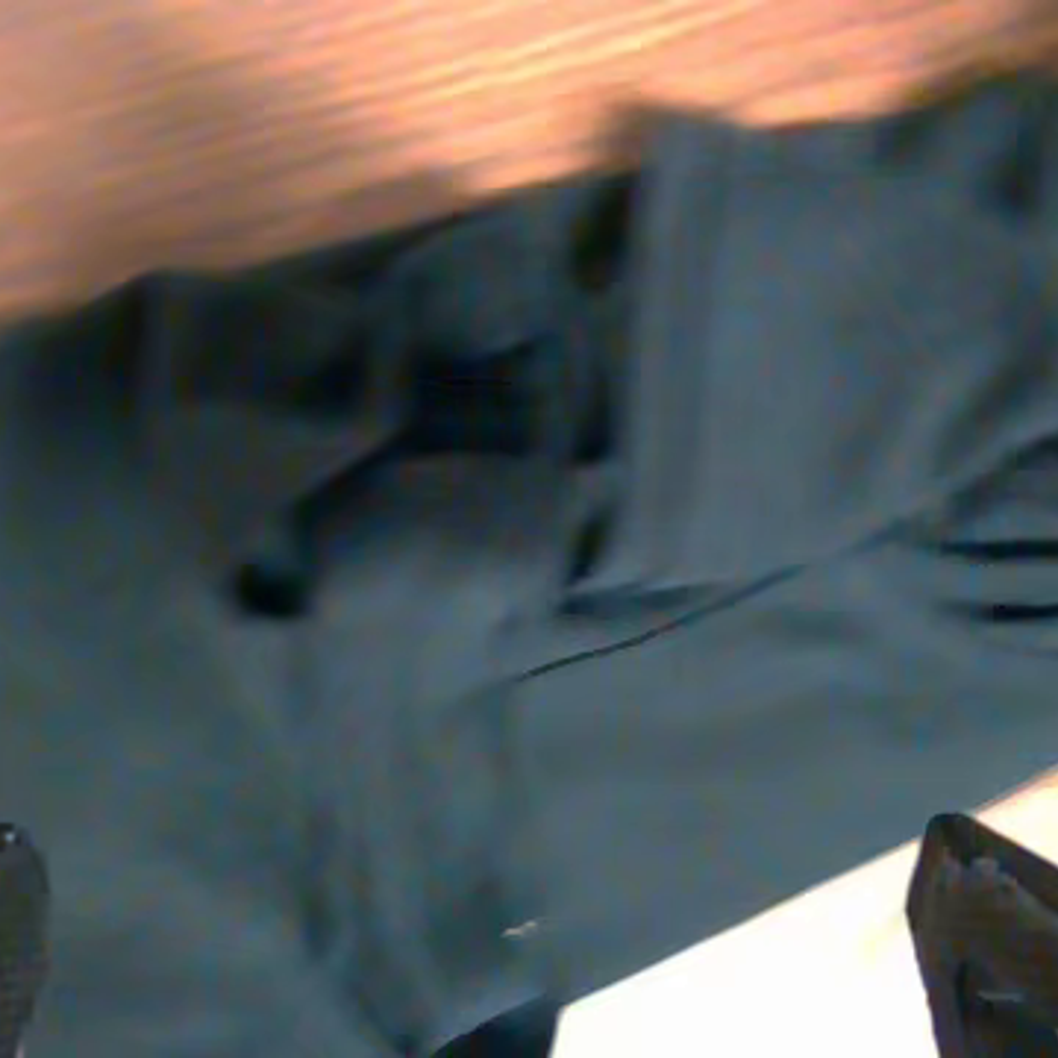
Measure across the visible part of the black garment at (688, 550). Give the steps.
Physical size ≈ 20.8 cm
Opposite edges: (578, 181), (791, 893)
Apparent size = √((791 − 578)² + (893 − 181)²) = 743 px
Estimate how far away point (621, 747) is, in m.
0.252
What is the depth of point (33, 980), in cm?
9.4
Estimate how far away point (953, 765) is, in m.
0.264
